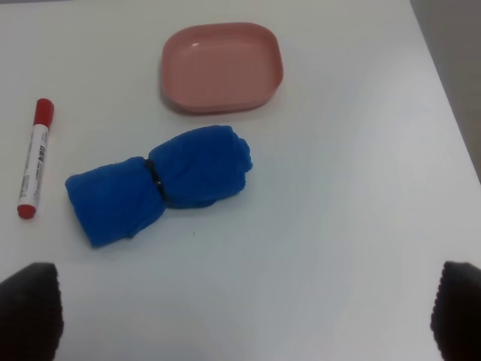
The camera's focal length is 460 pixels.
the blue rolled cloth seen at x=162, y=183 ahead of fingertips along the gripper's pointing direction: 11 inches
